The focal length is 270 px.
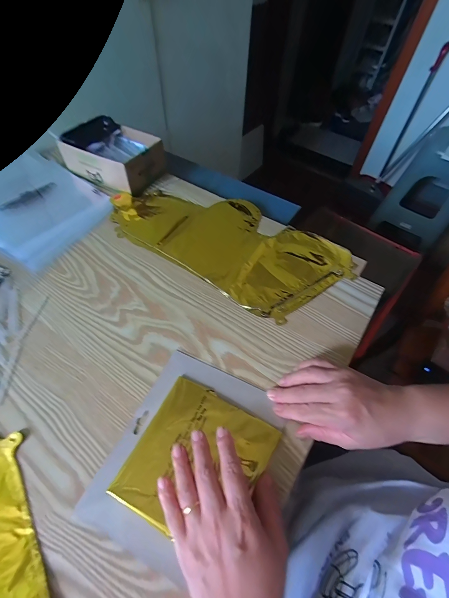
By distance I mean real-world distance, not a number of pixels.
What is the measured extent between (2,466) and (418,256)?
3.551 ft

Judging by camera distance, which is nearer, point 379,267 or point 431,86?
point 379,267

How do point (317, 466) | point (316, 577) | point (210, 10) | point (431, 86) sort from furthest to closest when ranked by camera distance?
point (431, 86) > point (210, 10) > point (317, 466) > point (316, 577)

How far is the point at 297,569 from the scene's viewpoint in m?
0.295

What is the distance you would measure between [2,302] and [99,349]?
18.1 cm

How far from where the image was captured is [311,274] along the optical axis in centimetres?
45.3

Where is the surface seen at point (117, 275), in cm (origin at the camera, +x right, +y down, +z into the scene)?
(-17.7, -3.9, 45.1)

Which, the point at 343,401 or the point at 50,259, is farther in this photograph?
the point at 50,259

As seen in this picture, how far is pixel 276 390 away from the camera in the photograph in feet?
1.098

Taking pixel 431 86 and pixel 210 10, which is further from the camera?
pixel 431 86

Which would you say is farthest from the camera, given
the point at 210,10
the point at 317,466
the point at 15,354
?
the point at 210,10

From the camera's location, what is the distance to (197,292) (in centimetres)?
43.5

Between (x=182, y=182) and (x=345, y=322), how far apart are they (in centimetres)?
44.2

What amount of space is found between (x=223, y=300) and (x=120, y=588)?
1.068 feet

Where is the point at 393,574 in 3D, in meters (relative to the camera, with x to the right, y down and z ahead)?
(0.114, 0.187, 0.185)

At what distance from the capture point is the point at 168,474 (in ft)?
0.928

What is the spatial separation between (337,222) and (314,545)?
900 millimetres

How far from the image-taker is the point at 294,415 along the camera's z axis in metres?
0.305

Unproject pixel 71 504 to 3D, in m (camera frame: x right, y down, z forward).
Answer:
(-0.155, 0.208, 0.276)

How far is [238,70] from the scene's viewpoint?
106.7 centimetres

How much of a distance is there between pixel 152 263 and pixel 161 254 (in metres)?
0.025

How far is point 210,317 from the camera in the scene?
40.6 cm

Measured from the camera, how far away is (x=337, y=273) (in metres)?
0.458
